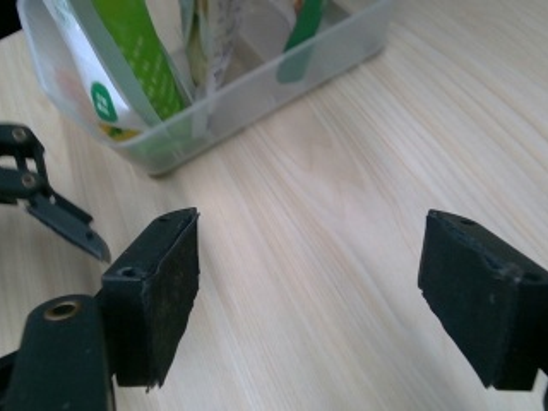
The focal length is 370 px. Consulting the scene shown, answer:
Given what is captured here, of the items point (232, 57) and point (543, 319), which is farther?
point (232, 57)

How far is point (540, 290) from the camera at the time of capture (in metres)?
0.07

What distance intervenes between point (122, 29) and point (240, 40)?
136 millimetres

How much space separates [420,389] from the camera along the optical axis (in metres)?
0.18

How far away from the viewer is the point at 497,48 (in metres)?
0.27

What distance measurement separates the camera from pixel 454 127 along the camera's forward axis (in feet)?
0.80

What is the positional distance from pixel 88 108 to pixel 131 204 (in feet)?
0.23

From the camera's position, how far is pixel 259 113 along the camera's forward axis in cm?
27.2

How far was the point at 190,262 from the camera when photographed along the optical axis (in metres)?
0.09

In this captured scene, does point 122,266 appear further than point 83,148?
No

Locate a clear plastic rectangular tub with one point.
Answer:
(288, 81)

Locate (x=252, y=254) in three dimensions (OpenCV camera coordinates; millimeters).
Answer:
(-13, 31, 233)

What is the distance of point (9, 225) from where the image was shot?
0.28 meters

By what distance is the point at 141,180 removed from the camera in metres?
0.28

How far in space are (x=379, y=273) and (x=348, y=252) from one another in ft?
0.07

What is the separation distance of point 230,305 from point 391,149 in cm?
14.4

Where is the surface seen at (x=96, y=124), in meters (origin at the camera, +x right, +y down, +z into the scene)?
(-0.115, -0.053, 0.241)

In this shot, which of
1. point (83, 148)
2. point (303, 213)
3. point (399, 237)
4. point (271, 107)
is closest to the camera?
point (399, 237)
